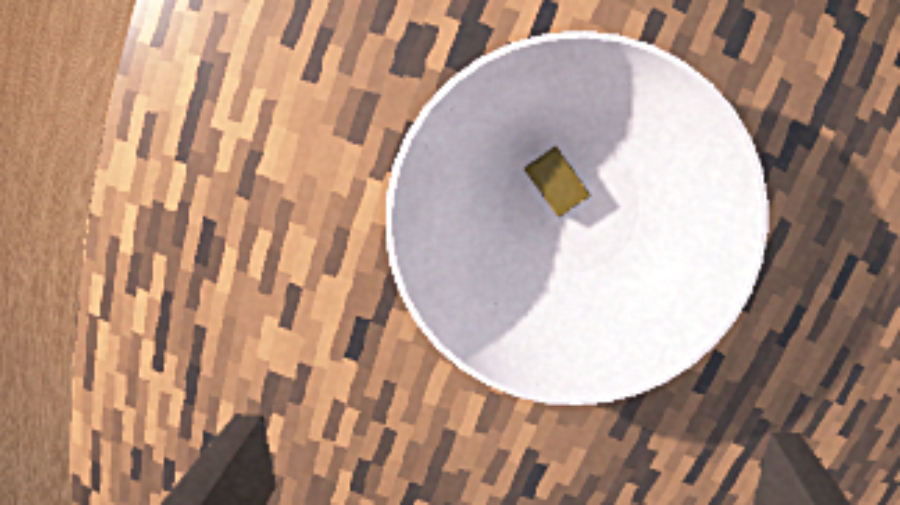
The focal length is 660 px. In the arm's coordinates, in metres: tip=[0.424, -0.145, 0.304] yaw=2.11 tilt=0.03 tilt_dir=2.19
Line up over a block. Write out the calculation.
Block: at (556, 181)
Where the gripper would land: (512, 217)
Offset right in the image ~ 0.023 m
Offset up in the image ~ 0.022 m
Image right, in the arm's axes = (cos(yaw), sin(yaw)) = (cos(2.11), sin(2.11)) = (-0.513, 0.858)
Image up, in the arm's axes = (-sin(yaw), cos(yaw)) = (-0.858, -0.513)
Move = offset right * image right + offset up * image up = 0.023 * (-0.513, 0.858) + 0.022 * (-0.858, -0.513) = (-0.031, 0.008) m
Target = tip + move = (0.424, -0.145) + (-0.031, 0.008) = (0.393, -0.137) m
Distance to move = sqrt((-0.031)**2 + 0.008**2) = 0.032 m
Already lined up (within 0.02 m)? 0.032 >= 0.02, so no
